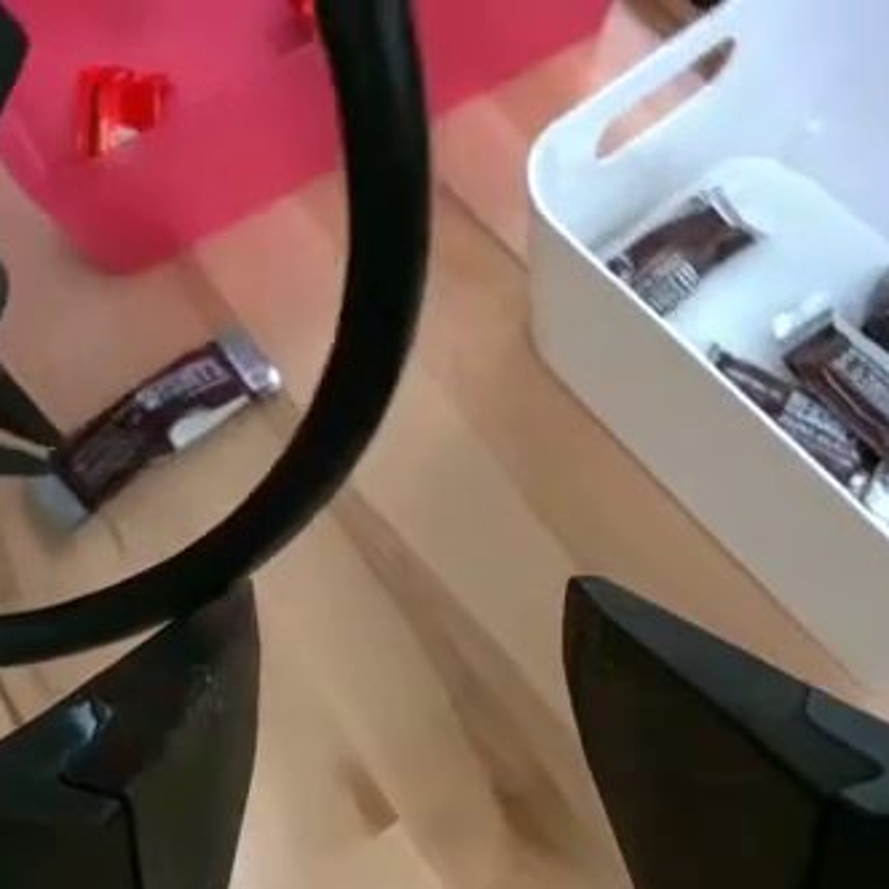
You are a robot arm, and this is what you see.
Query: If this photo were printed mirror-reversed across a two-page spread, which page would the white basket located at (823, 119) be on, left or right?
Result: left
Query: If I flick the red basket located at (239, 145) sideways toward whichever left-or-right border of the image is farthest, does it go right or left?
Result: right
